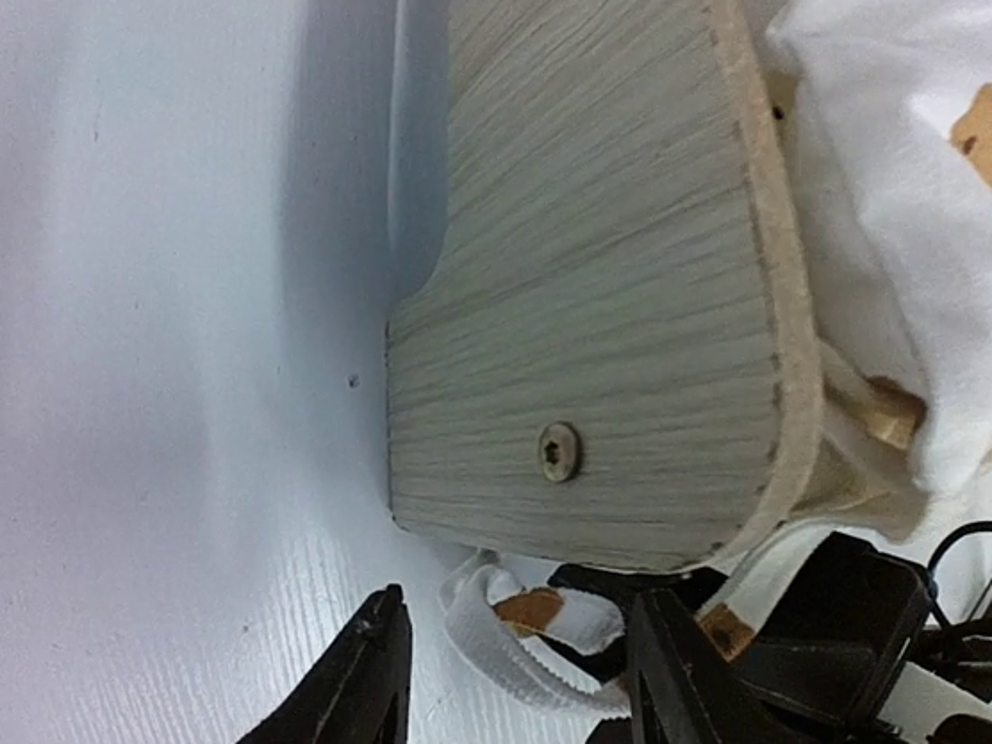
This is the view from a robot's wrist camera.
If the cream bear-print cushion at pixel (x=939, y=88) were moved to the right, would it end up farther from the gripper? Reply YES or NO.
YES

In image coordinates, must the paw-cut end board at pixel (x=618, y=293) move up or down to reach the cream bear-print cushion at pixel (x=939, y=88)?
up

Locate the paw-cut end board at pixel (x=618, y=293) first; is the cream bear-print cushion at pixel (x=939, y=88) on its left or right side in the image?
right

Does 1 inch of forward motion undershoot the paw-cut end board at pixel (x=618, y=293), in terms of where the gripper's fingertips end up? Reply YES or NO.
YES

